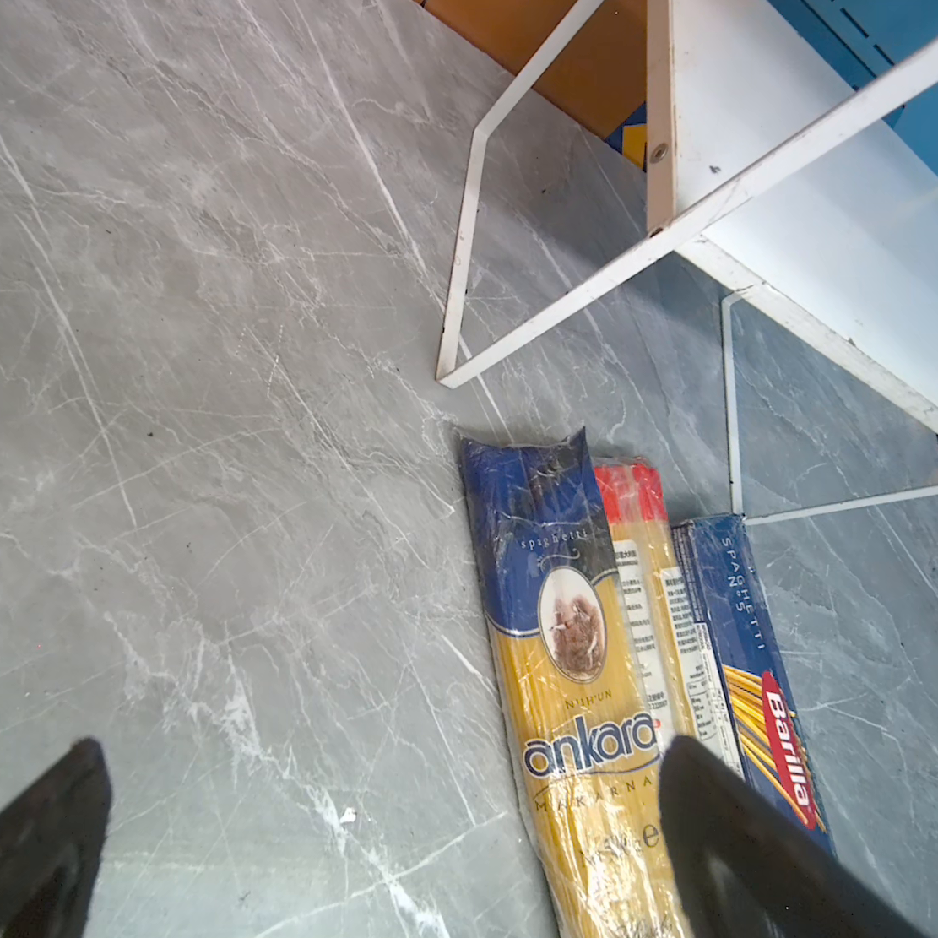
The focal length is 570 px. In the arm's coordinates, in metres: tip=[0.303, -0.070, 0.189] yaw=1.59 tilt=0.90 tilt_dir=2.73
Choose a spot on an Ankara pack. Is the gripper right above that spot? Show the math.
Ankara pack: at (570, 653)
Where the gripper would land: (184, 703)
Error right in the picture ≈ 0.187 m
Error up in the picture ≈ 0.017 m
Picture right, in the arm's axes = (cos(yaw), sin(yaw)) = (cos(1.59), sin(1.59)) = (-0.019, 1.000)
Picture up, in the arm's axes = (-sin(yaw), cos(yaw)) = (-1.000, -0.019)
Move = error right * picture right + error up * picture up = 0.187 * (-0.019, 1.000) + 0.017 * (-1.000, -0.019) = (-0.021, 0.187) m
New position = tip + move = (0.303, -0.070) + (-0.021, 0.187) = (0.282, 0.117) m
Length of the move = sqrt((-0.021)^2 + 0.187^2) = 0.188 m
Lined up (within 0.02 m)? 0.188 >= 0.02, so no
